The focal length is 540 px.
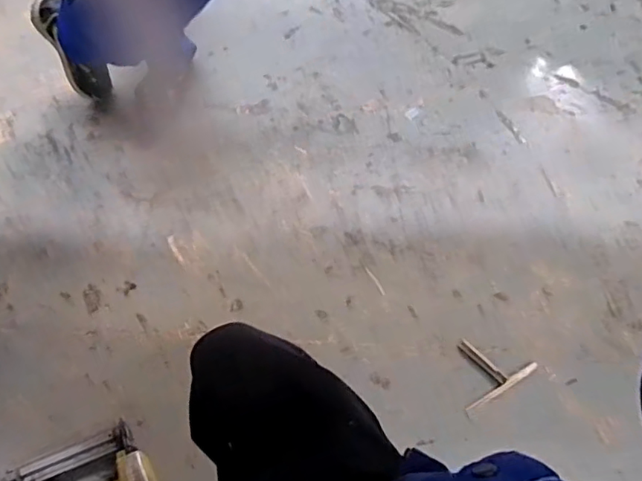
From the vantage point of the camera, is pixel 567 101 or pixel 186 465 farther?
pixel 567 101

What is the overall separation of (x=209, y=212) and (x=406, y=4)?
32.37 inches

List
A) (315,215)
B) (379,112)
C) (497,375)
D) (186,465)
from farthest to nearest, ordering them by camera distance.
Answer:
1. (379,112)
2. (315,215)
3. (497,375)
4. (186,465)

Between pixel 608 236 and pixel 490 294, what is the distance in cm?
27.8

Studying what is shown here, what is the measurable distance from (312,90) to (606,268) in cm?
73.5

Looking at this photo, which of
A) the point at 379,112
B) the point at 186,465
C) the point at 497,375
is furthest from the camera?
the point at 379,112

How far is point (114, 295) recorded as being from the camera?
3.398ft

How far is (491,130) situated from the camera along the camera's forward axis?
1291 mm

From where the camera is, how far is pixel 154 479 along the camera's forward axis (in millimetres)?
878

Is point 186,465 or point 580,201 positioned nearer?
point 186,465

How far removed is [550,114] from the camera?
1300mm

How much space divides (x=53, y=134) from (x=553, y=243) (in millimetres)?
1113

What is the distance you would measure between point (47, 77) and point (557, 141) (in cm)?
120.4

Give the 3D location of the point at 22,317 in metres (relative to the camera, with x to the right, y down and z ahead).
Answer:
(-0.576, 0.150, 1.001)

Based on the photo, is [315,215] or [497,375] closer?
[497,375]

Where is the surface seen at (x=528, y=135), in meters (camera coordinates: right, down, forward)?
(0.464, -0.237, 1.279)

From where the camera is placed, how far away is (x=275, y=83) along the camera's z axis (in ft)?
4.314

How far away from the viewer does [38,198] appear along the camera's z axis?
1.128 m

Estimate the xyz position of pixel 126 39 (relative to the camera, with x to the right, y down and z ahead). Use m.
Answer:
(-0.432, -0.444, 1.165)

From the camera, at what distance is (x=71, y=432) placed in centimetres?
90.3

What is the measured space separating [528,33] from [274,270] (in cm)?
90.7

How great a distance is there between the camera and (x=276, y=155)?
1214 mm

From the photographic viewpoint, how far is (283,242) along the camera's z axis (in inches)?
43.86
